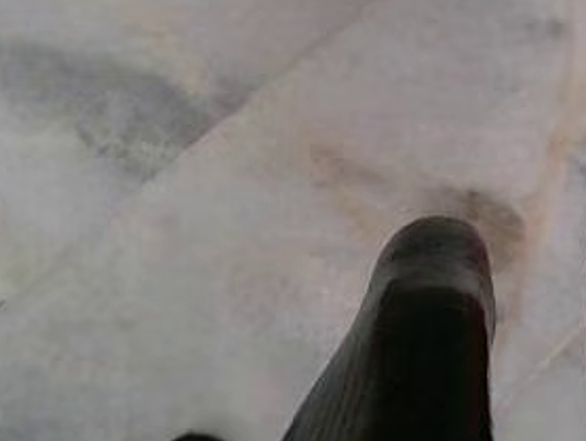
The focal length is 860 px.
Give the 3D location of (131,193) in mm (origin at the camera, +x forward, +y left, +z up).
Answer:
(706, 126, 22)

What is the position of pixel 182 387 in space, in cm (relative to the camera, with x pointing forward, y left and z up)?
(68.1, 8.2, -12.8)

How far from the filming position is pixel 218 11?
73.0cm

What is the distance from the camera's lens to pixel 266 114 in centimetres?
71.6

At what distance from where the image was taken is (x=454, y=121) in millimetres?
717

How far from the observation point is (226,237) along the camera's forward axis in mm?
700

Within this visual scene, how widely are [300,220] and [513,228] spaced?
179mm

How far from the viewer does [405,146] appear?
0.712 m

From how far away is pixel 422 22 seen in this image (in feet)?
2.395

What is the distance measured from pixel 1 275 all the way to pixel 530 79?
46.1cm

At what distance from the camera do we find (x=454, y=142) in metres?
0.713

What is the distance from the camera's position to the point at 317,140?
71.3 centimetres

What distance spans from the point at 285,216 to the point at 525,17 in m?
0.277

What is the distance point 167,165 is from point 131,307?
115mm

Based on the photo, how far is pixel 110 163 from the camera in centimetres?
71.0

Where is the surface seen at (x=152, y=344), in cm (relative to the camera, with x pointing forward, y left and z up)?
(68.7, 10.5, -9.6)

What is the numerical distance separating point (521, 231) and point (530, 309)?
6.6cm

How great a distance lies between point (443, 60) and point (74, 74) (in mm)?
307
